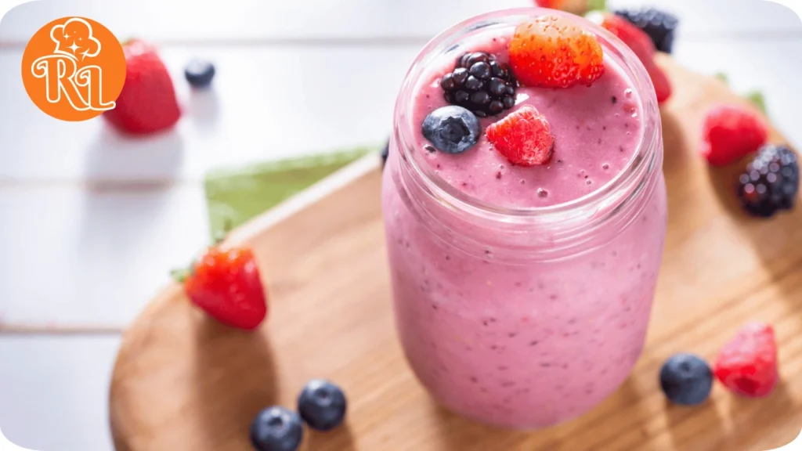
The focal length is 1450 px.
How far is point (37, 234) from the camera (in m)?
0.525
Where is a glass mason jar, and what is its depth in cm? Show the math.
Position in the image: (523, 268)
Endpoints: (520, 11), (523, 425)
Size in pixels = sqrt((523 - 520)^2 + (425 - 11)^2) = 414 px
Actual size ≈ 11.3 cm
Distance from the camera = focal length * actual size / size in pixels = 1450 * 11.3 / 414 = 39.6 cm
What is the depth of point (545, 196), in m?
0.371
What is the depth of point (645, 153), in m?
0.375
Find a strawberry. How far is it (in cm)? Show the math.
Position in the image: (144, 93)
Endpoints: (142, 41), (145, 132)
Size in pixels = sqrt((145 - 142)^2 + (132 - 41)^2) = 91 px
Actual size ≈ 3.3 cm
Distance from the camera = focal length * actual size / size in pixels = 1450 * 3.3 / 91 = 52.6 cm
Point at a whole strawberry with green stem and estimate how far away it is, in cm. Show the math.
Position in the image: (226, 286)
Endpoints: (197, 259), (263, 319)
Size in pixels = sqrt((263 - 197)^2 + (319 - 259)^2) = 89 px
Actual size ≈ 2.8 cm
Distance from the camera = focal length * actual size / size in pixels = 1450 * 2.8 / 89 = 45.6 cm
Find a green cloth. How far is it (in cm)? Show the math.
Position in the image: (266, 185)
Endpoints: (207, 206), (373, 147)
Size in pixels = sqrt((373 - 207)^2 + (206 - 147)^2) = 176 px
Actual size ≈ 6.4 cm
Distance from the camera = focal length * actual size / size in pixels = 1450 * 6.4 / 176 = 52.7 cm
